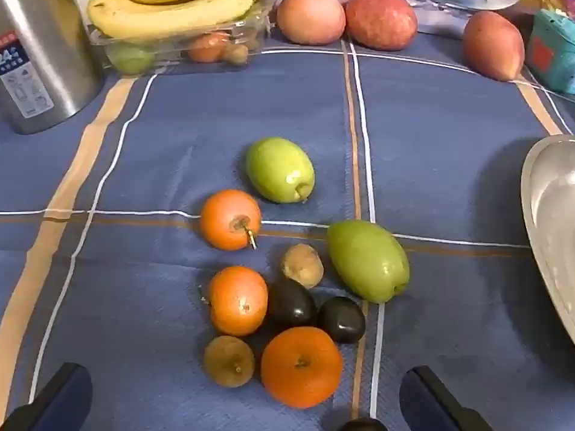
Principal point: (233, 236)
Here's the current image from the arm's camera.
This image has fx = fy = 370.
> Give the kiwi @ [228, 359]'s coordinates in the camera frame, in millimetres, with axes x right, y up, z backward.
(-7, -50, -175)
